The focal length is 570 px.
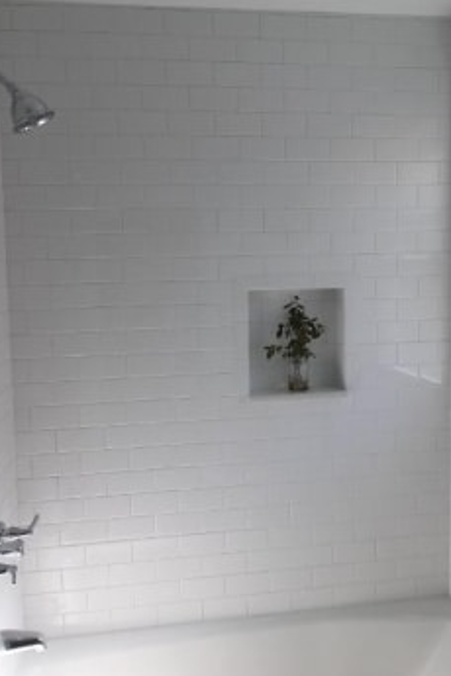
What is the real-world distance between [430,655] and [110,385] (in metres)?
1.63

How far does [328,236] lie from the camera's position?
225 centimetres

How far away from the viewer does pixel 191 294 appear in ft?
7.21

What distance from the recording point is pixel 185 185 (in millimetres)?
2153

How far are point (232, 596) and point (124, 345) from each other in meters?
1.10

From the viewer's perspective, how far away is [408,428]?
237 centimetres

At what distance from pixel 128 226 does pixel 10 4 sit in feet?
2.84

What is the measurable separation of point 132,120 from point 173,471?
134 centimetres

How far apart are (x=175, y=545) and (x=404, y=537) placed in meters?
0.95

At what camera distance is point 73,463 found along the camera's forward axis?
2.18 meters

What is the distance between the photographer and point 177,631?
2.26 meters

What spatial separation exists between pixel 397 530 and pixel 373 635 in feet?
1.36

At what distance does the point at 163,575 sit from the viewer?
2.28 m

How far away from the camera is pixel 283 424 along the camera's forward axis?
2301 millimetres

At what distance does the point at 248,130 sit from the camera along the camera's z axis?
7.12ft

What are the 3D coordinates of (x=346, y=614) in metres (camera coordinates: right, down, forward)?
(0.49, 1.11, 2.36)

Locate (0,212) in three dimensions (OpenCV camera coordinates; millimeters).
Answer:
(-800, -448, 2026)

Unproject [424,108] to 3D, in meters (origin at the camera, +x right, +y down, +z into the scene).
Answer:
(0.79, -0.91, 2.25)
